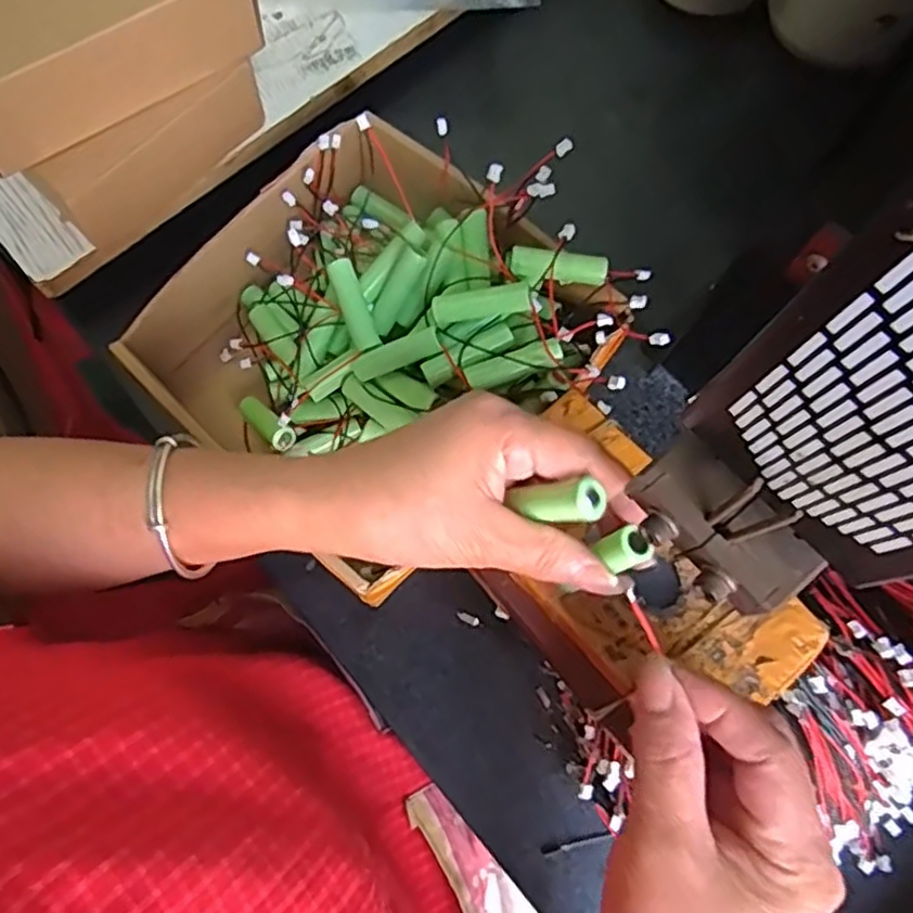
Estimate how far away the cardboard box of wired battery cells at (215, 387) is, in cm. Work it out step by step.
Edge pixels: (460, 171), (198, 442)
Real size ≈ 20.7 cm
Size in the image = √((460 − 198)² + (442 − 171)²) = 377 px
Focal length ≈ 730 px
Depth = focal length × real size / size in the image = 730 × 20.7 / 377 = 40.1 cm
